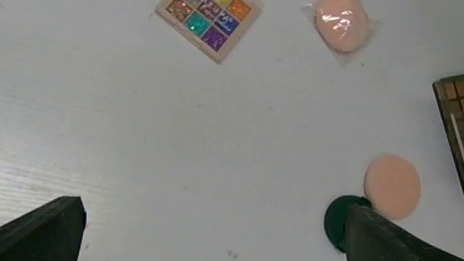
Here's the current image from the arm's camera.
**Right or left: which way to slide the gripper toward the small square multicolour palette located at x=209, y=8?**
left

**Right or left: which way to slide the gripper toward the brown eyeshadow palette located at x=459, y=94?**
right

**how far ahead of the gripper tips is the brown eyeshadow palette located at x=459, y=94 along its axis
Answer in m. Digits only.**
0.286

